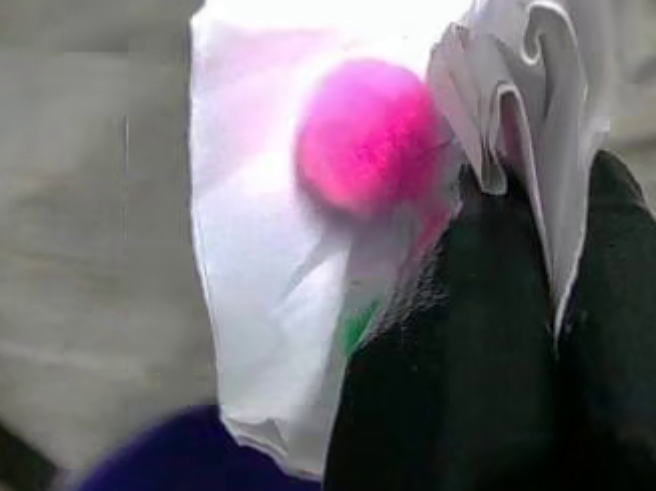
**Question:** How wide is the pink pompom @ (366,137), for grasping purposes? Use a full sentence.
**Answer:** The width of the pink pompom @ (366,137) is 0.7 inches.

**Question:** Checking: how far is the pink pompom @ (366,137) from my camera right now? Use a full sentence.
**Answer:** Relative to the camera, the pink pompom @ (366,137) sits at a depth of 4.2 inches.

